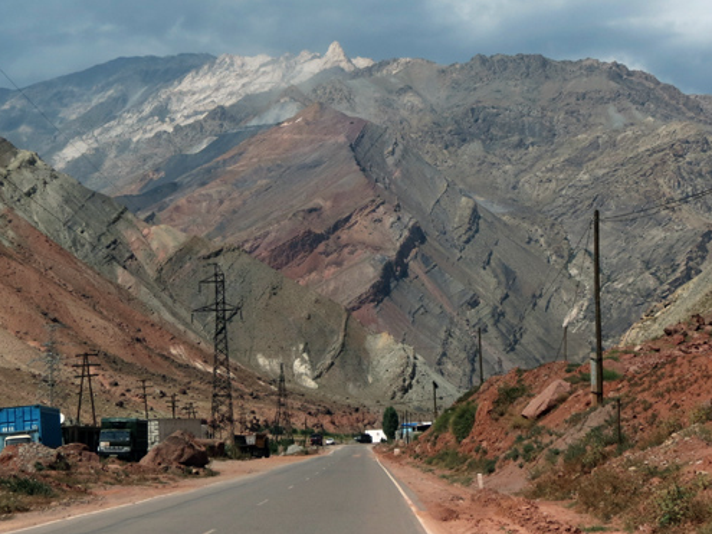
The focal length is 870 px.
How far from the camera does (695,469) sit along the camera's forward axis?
1658 centimetres

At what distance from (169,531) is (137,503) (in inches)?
393

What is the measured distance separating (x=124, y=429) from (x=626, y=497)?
43.7 metres

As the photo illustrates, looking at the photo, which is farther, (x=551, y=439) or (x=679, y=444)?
(x=551, y=439)

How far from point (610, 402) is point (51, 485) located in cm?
1950

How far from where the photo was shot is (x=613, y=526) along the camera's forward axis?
17090 mm

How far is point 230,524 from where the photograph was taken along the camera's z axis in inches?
720

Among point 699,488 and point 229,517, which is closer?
point 699,488

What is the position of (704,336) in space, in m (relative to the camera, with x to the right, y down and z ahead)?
(15.70, 3.12, 38.38)

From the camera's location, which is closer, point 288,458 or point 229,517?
point 229,517

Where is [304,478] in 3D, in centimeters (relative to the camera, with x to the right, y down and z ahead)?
(-223, 924, 3832)

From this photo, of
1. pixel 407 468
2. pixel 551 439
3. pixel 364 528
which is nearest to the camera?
pixel 364 528

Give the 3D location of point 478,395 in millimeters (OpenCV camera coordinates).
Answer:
(7971, 8317, 56201)

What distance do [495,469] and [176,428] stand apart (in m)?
34.4

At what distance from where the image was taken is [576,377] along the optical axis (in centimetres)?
4017

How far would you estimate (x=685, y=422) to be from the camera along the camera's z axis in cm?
2242

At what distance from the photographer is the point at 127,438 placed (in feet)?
184

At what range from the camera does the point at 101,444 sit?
55.7 m

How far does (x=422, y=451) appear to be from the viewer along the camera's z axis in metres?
65.0

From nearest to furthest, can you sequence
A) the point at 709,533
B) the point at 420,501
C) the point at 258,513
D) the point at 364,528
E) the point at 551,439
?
the point at 709,533, the point at 364,528, the point at 258,513, the point at 420,501, the point at 551,439

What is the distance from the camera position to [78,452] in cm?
4407

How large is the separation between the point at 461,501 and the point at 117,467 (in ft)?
71.2

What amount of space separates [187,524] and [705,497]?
1030cm
